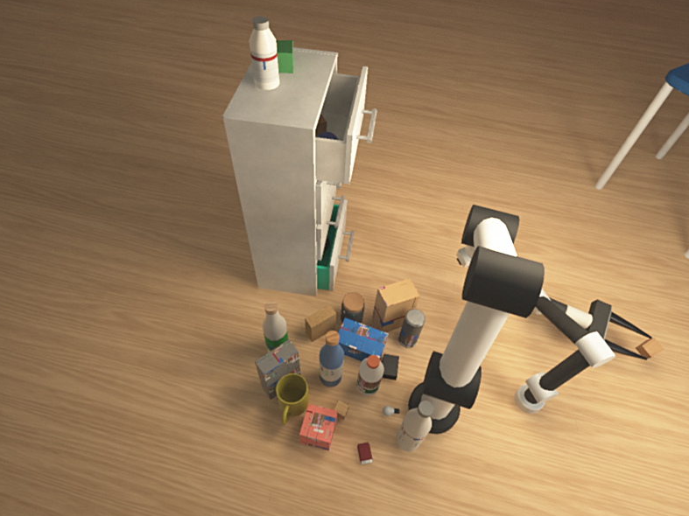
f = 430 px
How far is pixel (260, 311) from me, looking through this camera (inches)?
49.6in
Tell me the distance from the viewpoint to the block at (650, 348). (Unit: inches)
44.5in
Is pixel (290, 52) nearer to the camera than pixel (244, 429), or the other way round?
pixel (290, 52)
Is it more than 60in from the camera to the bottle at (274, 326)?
no
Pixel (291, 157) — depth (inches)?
34.9in
